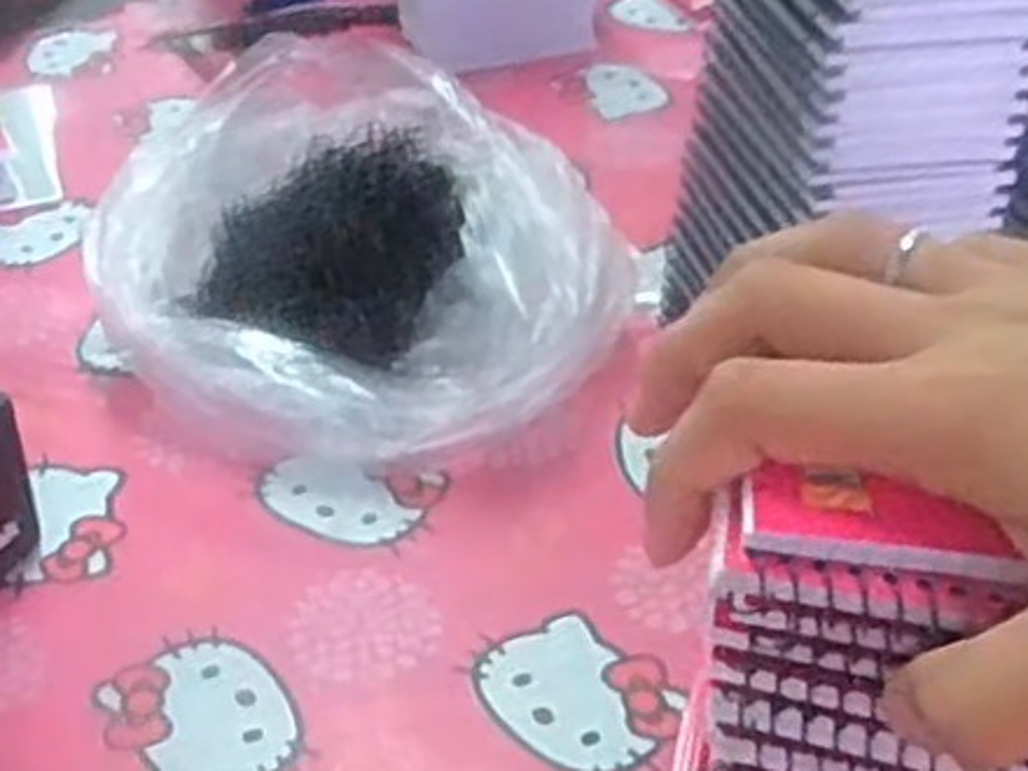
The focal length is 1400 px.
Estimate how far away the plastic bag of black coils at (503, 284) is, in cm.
76.6
